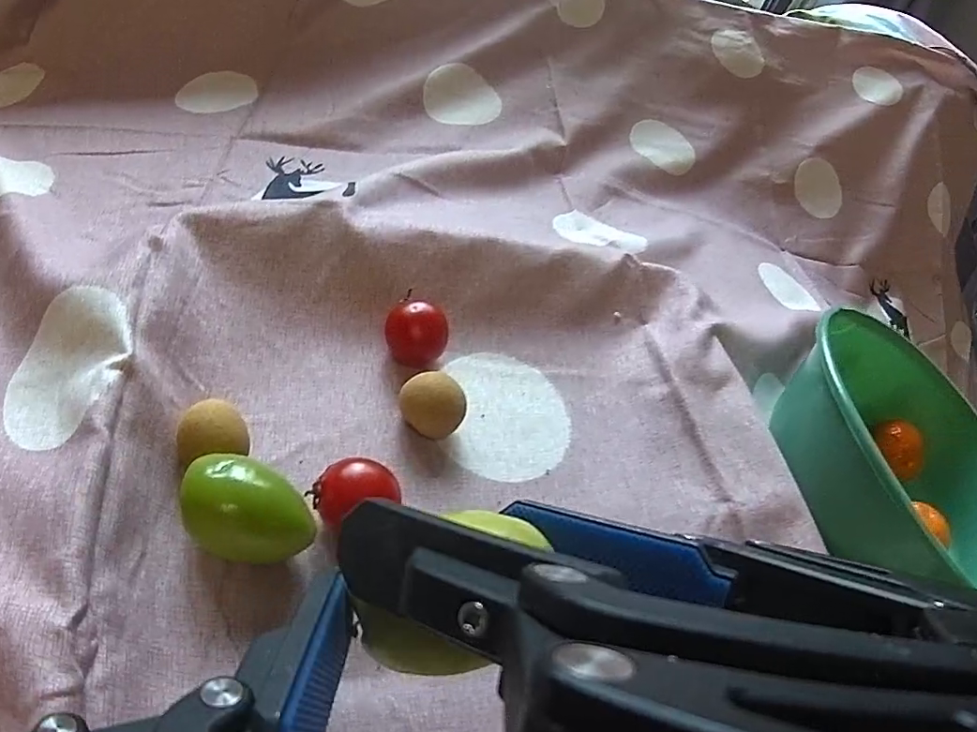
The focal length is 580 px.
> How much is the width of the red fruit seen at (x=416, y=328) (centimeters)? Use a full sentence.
The span of the red fruit seen at (x=416, y=328) from edge to edge is 2.8 centimeters.
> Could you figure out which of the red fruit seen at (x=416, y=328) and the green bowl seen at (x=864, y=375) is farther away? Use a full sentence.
Of the red fruit seen at (x=416, y=328) and the green bowl seen at (x=864, y=375), the one sitting further away is the green bowl.
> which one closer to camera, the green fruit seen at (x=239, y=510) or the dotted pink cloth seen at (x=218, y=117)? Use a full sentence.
Of the green fruit seen at (x=239, y=510) and the dotted pink cloth seen at (x=218, y=117), the camera is closer to the green fruit.
